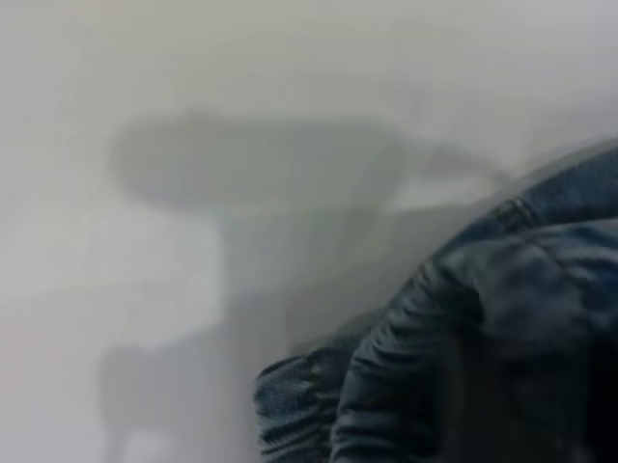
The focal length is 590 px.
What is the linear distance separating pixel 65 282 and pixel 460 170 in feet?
0.43

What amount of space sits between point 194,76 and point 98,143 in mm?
36

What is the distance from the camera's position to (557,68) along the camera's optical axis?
20.9cm

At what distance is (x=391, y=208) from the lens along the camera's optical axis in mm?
197

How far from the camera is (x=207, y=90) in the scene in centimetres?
18.9

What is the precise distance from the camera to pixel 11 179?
0.18 m

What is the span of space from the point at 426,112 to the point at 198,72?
0.08 metres

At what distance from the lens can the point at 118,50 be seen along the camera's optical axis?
0.18 metres

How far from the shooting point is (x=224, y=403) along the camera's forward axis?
0.610 feet

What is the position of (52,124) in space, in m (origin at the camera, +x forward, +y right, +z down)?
(0.182, -0.080, -0.035)

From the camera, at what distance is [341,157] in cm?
19.5

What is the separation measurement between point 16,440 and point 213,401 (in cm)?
5.8

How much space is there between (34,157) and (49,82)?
24mm

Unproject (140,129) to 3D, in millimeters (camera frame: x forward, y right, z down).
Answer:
(185, -55, -34)

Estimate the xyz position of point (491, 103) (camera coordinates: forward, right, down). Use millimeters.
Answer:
(205, 60, -47)

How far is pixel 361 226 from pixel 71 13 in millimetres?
112

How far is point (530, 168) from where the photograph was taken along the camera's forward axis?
0.20m

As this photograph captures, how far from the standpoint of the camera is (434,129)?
0.20 metres
